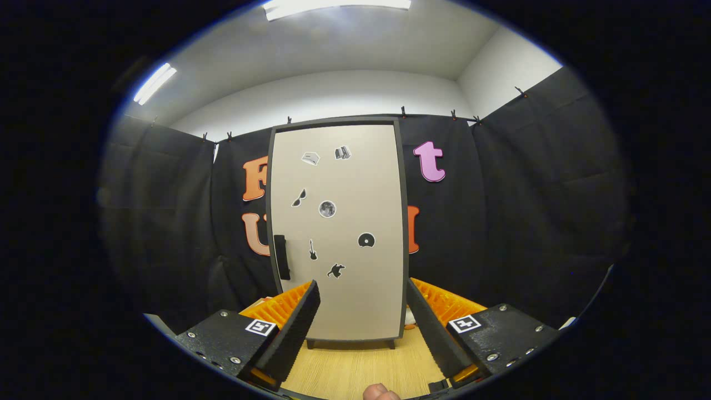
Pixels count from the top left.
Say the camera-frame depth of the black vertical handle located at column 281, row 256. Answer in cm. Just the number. 33.5
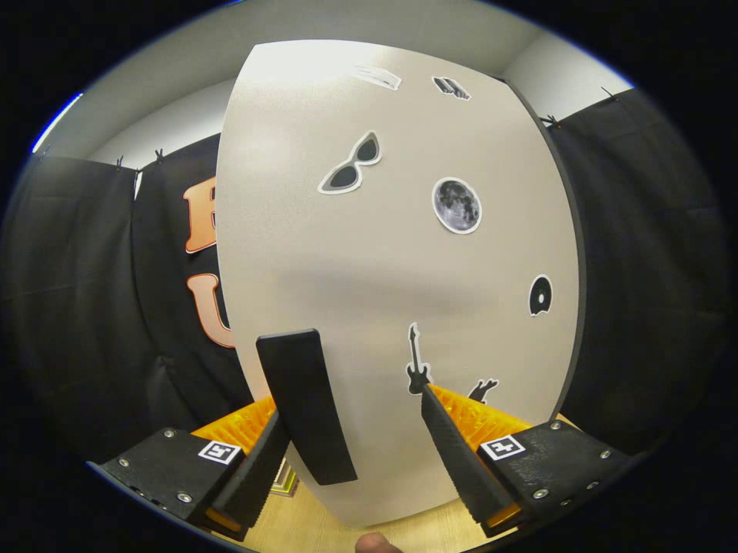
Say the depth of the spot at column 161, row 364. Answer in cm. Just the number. 64.7
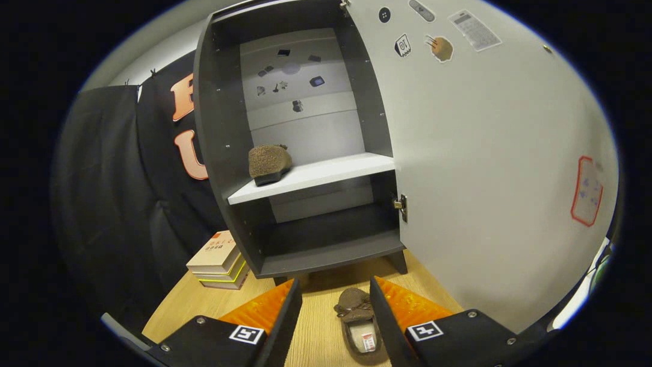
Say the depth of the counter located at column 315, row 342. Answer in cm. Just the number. 24.5
